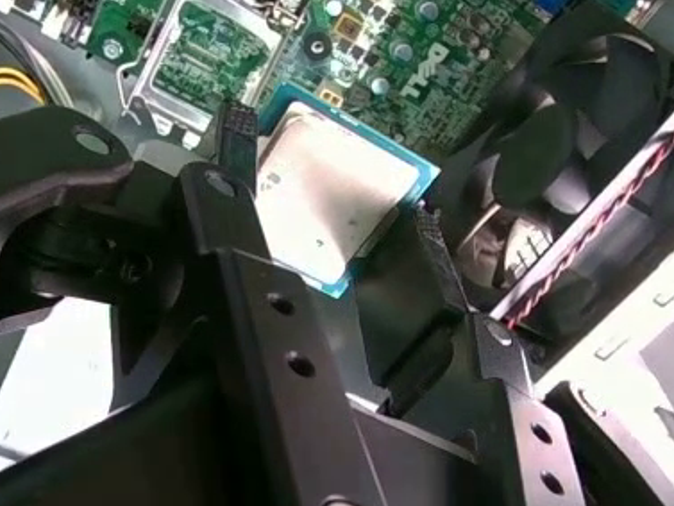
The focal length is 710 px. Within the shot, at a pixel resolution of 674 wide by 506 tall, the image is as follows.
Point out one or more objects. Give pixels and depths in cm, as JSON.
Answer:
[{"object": "cpu", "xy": [328, 188], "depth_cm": 15.4}]

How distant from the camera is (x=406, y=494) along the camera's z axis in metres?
0.09

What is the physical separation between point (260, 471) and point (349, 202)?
0.09 meters

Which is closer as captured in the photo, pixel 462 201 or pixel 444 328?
pixel 444 328

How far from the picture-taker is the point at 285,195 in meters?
0.15

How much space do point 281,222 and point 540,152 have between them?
0.11 m

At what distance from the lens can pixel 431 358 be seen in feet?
0.44

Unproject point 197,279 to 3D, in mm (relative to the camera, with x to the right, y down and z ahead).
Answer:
(-19, 4, 96)

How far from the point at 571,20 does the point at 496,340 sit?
0.544 feet

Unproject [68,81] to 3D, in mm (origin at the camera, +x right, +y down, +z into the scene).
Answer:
(-122, -78, 319)

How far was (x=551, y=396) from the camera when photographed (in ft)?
0.43

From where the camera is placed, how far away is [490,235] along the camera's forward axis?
26.4 cm

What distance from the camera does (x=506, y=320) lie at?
0.708ft

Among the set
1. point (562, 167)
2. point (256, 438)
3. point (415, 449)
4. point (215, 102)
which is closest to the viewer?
point (256, 438)

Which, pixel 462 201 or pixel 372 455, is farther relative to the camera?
pixel 462 201

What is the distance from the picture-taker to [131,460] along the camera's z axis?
0.222 ft

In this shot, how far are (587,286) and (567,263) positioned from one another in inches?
0.77

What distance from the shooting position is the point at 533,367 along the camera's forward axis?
0.22m
